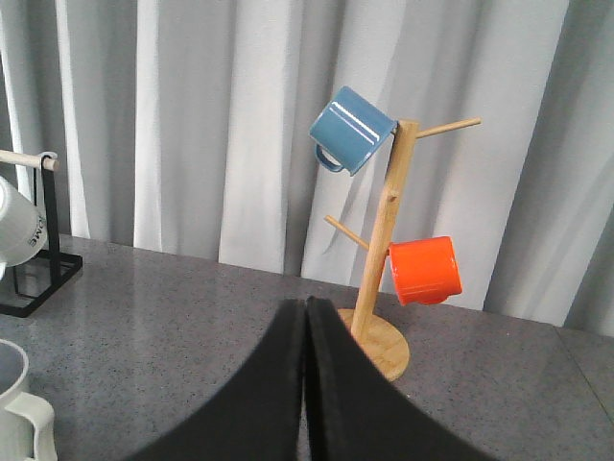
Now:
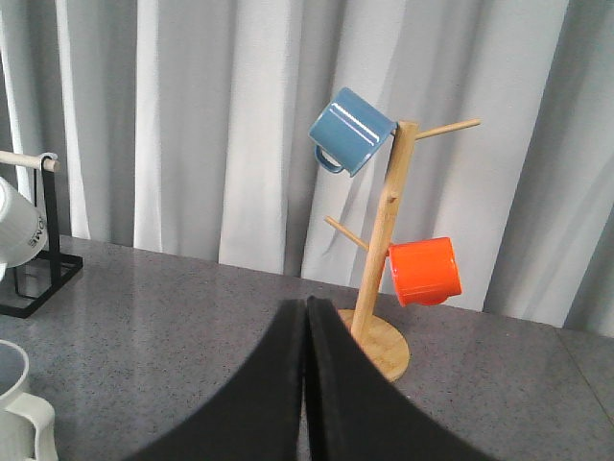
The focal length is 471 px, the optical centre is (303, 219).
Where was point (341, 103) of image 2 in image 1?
[341, 102]
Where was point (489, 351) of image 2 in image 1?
[490, 350]
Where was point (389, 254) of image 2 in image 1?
[389, 253]
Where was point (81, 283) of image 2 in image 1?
[80, 282]
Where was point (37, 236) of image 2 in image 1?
[37, 235]
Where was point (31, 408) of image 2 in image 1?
[30, 408]
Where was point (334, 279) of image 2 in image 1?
[334, 278]
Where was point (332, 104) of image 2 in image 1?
[332, 103]
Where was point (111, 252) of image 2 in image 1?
[111, 251]
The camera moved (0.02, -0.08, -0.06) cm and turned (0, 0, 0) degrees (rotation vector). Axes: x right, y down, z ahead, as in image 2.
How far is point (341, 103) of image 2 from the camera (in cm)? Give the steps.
Same point in image 1: (341, 102)
Lens distortion: small
With the camera's turn undone = (341, 102) rotated by (0, 0, 0) degrees = (341, 102)
Disparity in y = 102 - 103 = -1 px, too small to triangulate
Depth by eye ≈ 47.7 cm
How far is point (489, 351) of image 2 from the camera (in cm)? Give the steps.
Same point in image 1: (490, 350)
Lens distortion: small
With the camera's turn undone = (490, 350) rotated by (0, 0, 0) degrees = (490, 350)
Disparity in x = 490 - 489 = 1 px, too small to triangulate
Depth by eye ≈ 63.2 cm
